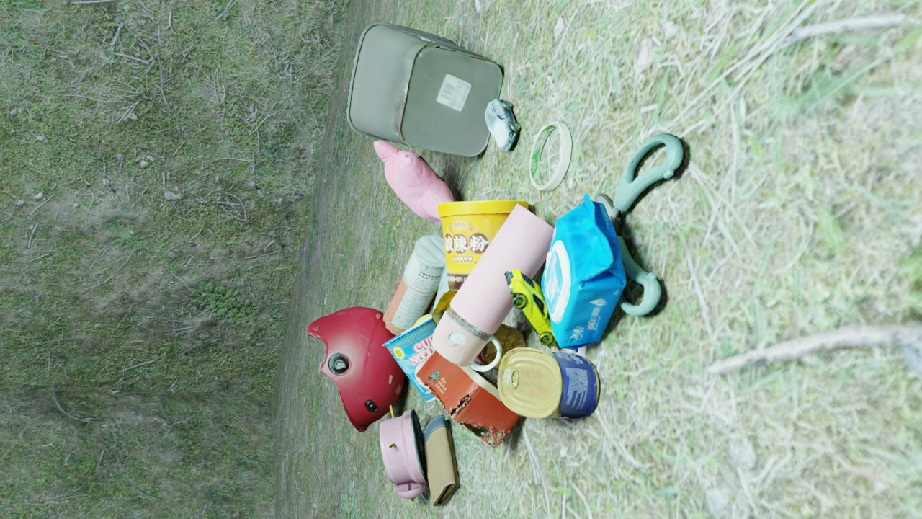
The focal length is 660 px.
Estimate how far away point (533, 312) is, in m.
0.723
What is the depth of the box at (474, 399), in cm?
86.3
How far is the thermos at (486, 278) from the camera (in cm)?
78.3
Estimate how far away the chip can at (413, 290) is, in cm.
117.9
